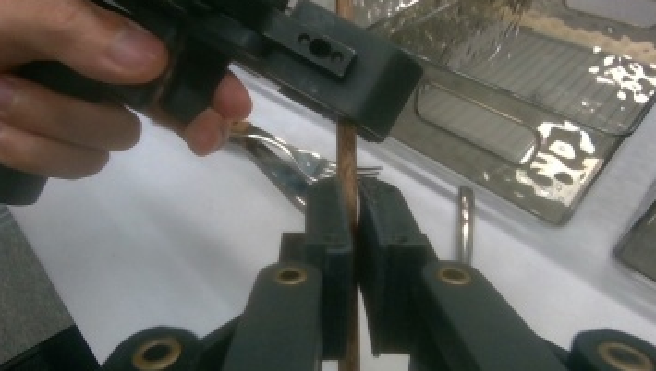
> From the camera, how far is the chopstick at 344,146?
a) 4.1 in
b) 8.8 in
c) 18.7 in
a) 4.1 in
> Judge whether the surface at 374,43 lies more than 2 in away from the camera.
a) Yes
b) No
a) Yes
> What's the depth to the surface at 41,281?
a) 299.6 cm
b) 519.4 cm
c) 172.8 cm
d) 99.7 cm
d) 99.7 cm
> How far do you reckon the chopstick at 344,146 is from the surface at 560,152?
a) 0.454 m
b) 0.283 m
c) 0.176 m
c) 0.176 m
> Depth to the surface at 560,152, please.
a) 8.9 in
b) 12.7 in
a) 8.9 in
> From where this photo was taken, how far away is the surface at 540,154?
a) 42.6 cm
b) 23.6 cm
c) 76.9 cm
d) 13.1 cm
b) 23.6 cm
